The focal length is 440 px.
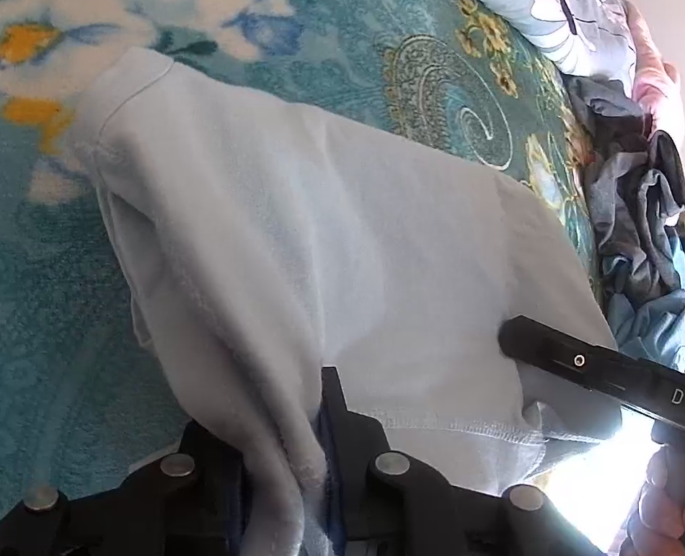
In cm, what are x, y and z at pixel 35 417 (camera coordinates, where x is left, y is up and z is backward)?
(9.4, -4.5, -10.9)

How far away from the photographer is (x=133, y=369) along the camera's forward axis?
0.436ft

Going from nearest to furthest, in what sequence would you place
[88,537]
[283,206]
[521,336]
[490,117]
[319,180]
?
[88,537] → [283,206] → [319,180] → [521,336] → [490,117]

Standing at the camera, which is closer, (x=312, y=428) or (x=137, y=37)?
(x=312, y=428)

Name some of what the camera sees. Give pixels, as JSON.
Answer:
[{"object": "pale blue garment", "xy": [316, 233]}]

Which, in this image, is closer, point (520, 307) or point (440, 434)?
point (440, 434)

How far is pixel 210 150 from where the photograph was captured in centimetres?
10.1

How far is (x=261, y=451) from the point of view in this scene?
0.278 feet

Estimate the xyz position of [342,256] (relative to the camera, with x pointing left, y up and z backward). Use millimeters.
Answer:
(0, 7, -140)

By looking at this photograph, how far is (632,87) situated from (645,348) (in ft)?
1.750

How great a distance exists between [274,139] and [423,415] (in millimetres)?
100

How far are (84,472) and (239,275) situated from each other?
0.089m

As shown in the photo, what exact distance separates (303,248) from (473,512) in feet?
0.262

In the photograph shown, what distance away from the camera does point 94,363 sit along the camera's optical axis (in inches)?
4.91

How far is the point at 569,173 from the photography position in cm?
41.1

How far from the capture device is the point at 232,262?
0.315 ft

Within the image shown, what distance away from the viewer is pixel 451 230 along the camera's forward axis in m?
0.178

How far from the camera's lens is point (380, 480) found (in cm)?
7.5
